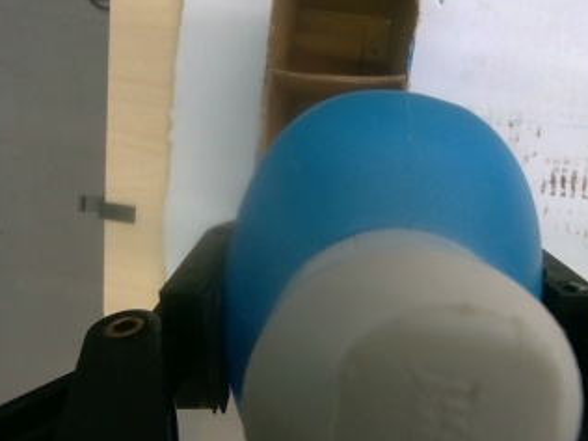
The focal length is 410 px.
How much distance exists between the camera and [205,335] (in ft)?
0.28

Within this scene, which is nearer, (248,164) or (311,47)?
(311,47)

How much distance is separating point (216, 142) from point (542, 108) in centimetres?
35.9

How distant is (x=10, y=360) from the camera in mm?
1255

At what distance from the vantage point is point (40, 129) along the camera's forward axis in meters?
1.14

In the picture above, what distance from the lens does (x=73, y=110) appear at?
1.12 metres

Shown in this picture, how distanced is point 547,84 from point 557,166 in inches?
3.49

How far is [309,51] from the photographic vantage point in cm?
42.8

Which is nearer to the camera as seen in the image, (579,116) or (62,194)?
(579,116)

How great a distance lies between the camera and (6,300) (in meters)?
1.22

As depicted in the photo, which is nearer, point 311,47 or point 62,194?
point 311,47

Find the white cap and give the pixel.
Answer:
[417,356]

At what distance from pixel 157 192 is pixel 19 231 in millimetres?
932

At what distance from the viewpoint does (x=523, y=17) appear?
407 millimetres

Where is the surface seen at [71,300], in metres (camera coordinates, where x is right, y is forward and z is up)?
(-0.637, 1.197, -0.230)

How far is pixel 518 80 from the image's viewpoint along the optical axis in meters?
0.42

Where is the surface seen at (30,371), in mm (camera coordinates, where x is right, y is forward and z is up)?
(-787, 1254, -452)

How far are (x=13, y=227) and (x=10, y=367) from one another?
0.43 m
